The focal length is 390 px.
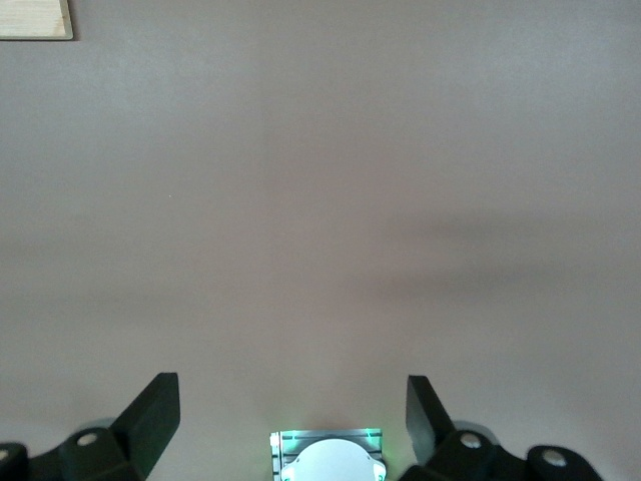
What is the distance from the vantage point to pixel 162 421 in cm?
13.5

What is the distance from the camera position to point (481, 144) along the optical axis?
548 mm

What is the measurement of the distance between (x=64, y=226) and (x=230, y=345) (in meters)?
0.304

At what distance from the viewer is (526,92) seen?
20.86 inches

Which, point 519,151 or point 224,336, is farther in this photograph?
point 224,336

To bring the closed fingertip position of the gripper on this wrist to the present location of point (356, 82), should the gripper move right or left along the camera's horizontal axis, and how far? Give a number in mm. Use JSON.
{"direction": "right", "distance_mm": 55}

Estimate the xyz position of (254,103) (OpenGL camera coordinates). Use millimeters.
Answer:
(-92, 187, -523)

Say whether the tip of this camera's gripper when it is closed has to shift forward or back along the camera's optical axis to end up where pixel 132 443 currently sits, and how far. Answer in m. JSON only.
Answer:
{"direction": "back", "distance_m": 0.050}

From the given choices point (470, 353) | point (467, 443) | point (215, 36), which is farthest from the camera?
point (470, 353)

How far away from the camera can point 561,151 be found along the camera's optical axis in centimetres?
55.4

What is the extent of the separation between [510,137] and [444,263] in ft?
0.667

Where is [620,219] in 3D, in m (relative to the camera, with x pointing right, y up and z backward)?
(0.454, 0.034, -0.585)

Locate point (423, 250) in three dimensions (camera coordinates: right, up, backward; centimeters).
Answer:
(15.2, -1.2, -59.0)

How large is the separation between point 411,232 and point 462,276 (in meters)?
0.110

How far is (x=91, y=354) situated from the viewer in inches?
24.55

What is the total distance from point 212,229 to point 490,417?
575 millimetres

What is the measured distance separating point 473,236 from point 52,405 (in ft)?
2.439

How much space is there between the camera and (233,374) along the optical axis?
0.642m

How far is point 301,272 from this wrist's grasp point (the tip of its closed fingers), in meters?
0.431

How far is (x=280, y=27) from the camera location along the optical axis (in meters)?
0.498

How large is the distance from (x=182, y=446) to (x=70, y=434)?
0.630 feet

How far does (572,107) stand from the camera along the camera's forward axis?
21.15 inches

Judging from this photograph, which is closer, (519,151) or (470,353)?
(519,151)

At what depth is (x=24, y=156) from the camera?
533 mm

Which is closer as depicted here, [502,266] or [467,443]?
[467,443]

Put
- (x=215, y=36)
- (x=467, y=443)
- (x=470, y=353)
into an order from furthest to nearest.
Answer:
(x=470, y=353) > (x=215, y=36) > (x=467, y=443)

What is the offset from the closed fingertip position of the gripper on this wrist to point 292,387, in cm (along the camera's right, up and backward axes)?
(-4.0, -18.5, -48.9)
